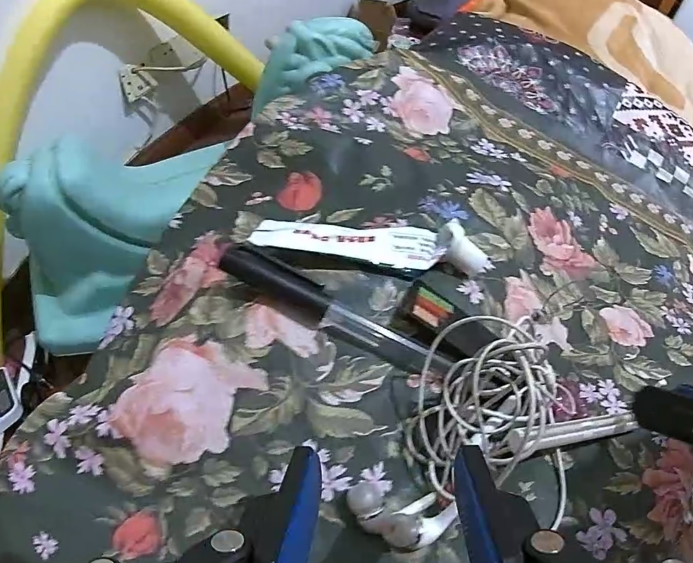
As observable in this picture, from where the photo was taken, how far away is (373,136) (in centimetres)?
27.0

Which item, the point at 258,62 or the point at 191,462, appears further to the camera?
the point at 258,62

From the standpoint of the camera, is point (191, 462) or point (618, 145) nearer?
point (191, 462)

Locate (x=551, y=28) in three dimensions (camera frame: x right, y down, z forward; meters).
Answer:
(0.205, -0.280, 0.372)

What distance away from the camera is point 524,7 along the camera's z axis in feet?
1.29

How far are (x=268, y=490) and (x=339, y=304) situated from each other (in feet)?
0.26

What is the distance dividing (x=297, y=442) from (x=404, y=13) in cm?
186.2

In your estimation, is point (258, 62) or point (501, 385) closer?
point (501, 385)

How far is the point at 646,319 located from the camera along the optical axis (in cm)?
22.0

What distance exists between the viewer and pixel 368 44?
559mm

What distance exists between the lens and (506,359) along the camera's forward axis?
178 millimetres

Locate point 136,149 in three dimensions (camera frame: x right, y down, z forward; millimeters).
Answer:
(-454, -297, 843)

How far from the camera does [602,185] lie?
12.16 inches

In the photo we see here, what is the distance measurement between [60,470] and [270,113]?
22.4 centimetres

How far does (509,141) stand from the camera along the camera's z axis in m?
0.32

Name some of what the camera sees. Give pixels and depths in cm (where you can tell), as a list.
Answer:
- black pen (317, 304): 17.4 cm
- squeezed white tube (360, 243): 19.1 cm
- yellow foam tube (3, 107)
- floral bedspread (388, 190): 23.2 cm
- tangled white cord (488, 389)
- small black box (431, 311): 17.6 cm

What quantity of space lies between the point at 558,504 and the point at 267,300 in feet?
0.47

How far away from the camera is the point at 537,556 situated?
2.34 inches
